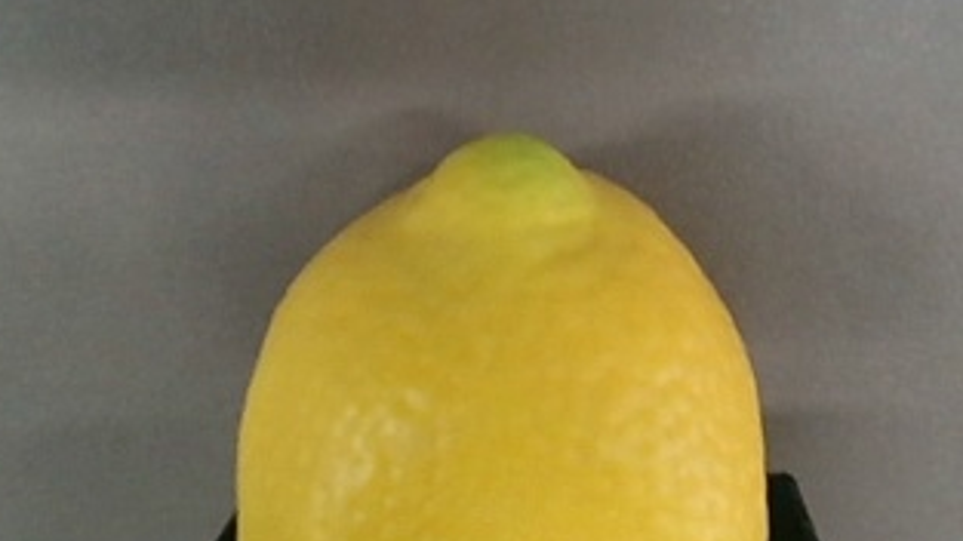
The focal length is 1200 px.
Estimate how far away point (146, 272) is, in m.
0.16
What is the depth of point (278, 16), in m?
0.16
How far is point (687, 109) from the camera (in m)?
0.16
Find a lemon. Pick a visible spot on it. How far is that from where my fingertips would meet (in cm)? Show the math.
Where the fingertips would meet: pixel (523, 530), depth ≈ 16.4 cm
Lemon: pixel (503, 444), depth ≈ 11.3 cm
Forward = object depth - fingertip depth = 11.3 - 16.4 = -5.1 cm
Right of the fingertips ≈ 0.1 cm
Down from the fingertips ≈ -2.7 cm
Straight-line distance = √(forward² + right² + down²) = √((-5.1)² + 0.1² + (-2.7)²) = 5.8 cm
